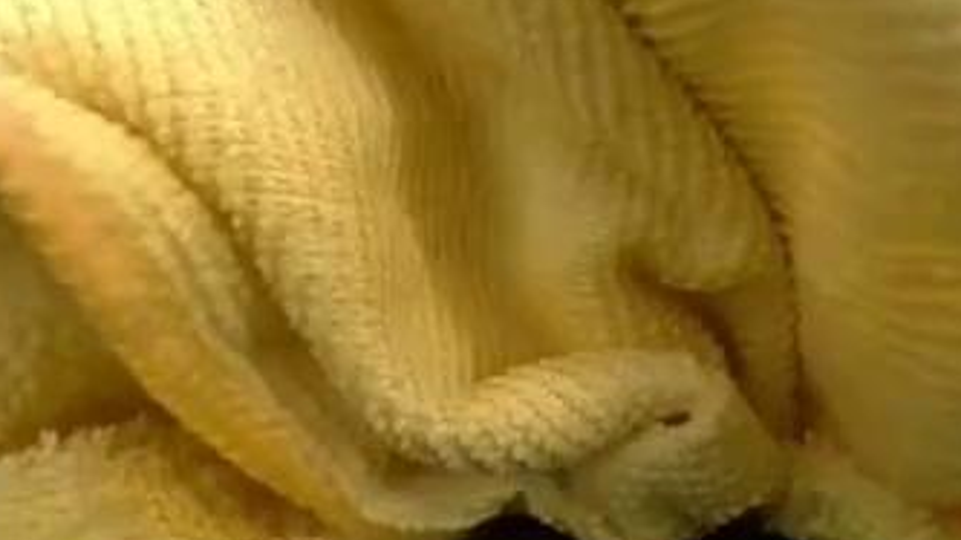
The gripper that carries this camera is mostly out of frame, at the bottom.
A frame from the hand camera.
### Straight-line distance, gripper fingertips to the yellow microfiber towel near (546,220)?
1.6 inches

